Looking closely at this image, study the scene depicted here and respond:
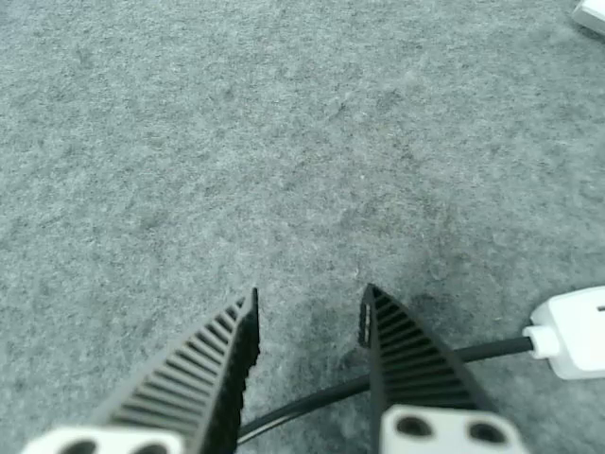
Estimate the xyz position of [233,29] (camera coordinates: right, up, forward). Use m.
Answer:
(-0.045, 0.134, 0.291)

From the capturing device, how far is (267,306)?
0.190 meters

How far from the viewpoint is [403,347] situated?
0.330 ft

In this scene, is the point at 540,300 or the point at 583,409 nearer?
the point at 583,409

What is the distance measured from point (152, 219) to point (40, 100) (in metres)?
0.128

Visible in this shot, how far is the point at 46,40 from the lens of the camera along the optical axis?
302 millimetres

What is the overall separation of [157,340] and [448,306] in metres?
0.127

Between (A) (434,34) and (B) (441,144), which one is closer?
(B) (441,144)

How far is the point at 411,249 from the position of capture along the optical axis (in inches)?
7.80

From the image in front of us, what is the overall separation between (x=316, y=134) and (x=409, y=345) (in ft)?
0.522

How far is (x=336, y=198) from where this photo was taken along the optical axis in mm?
215

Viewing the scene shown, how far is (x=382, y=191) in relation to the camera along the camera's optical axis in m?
0.215

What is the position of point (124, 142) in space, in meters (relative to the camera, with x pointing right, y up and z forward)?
(-0.101, 0.049, 0.245)

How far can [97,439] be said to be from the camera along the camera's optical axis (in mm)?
71

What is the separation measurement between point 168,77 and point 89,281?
0.458ft

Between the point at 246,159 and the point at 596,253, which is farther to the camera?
the point at 246,159

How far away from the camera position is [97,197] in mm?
227
